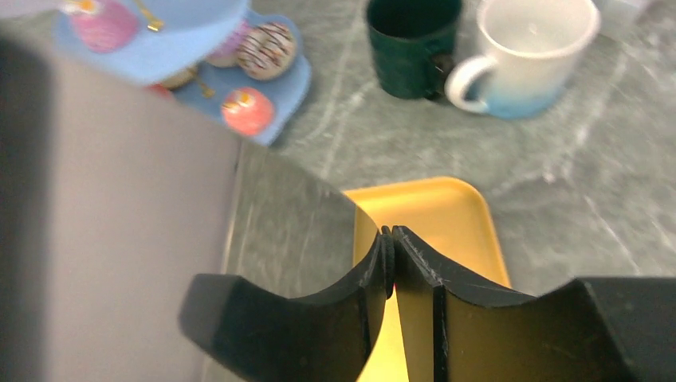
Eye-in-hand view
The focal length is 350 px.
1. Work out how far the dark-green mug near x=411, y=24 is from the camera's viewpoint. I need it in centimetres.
35.9 cm
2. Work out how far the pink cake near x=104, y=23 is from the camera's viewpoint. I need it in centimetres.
31.4 cm
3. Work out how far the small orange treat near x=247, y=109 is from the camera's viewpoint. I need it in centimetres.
35.9 cm
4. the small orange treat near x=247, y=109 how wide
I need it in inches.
2.0 in
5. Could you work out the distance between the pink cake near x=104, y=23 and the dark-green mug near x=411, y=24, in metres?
0.294 m
